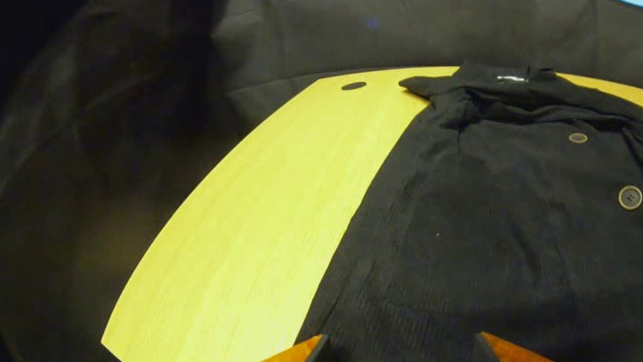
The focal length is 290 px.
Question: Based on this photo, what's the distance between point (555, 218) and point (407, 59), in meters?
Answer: About 0.731 meters

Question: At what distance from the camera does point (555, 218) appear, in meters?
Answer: About 0.139 meters

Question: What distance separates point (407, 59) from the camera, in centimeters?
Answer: About 72.4 centimeters

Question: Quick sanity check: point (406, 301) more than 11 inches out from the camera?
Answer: No

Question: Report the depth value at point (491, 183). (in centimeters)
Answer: About 18.9 centimeters

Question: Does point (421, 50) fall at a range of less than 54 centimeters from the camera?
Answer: No

